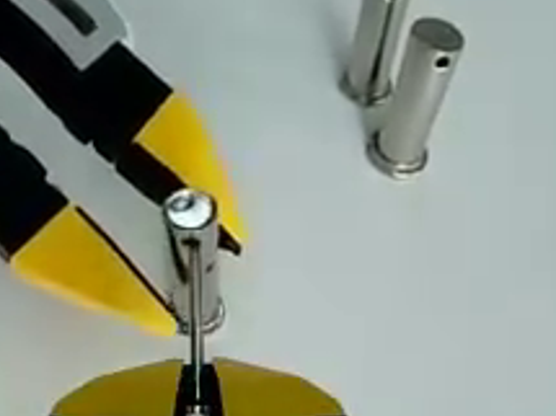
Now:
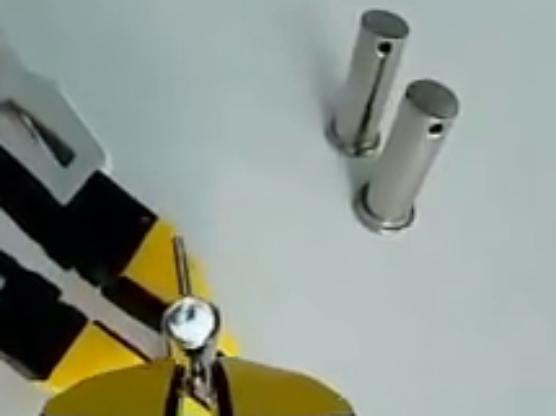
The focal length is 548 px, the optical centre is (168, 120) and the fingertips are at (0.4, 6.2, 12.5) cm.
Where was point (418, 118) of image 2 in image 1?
[425, 53]
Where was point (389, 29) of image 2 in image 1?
out of view
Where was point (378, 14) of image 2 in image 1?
out of view
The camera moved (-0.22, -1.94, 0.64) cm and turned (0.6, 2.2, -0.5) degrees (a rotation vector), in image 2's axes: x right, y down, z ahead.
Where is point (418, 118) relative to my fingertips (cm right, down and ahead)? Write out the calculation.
Same point in image 1: (425, 53)
Lens distortion: too large to triangulate
Depth ≈ 16.8 cm
Right of the camera ≈ 8.2 cm
Down from the camera ≈ -0.1 cm
From the fingertips = (right, down, depth) − fingertips = (8.2, -0.1, 16.8) − (0.4, 6.2, 12.5) = (7.8, -6.3, 4.3) cm
Would closing now pinch that exact spot? no
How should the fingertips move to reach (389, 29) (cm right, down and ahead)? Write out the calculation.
Same point in image 1: out of view, so can't triangulate
Depth ≈ 19.5 cm
Right of the camera ≈ 8.4 cm
Down from the camera ≈ -3.5 cm
From the fingertips = (right, down, depth) − fingertips = (8.4, -3.5, 19.5) − (0.4, 6.2, 12.5) = (8.0, -9.7, 7.0) cm
Would closing now pinch that exact spot? no
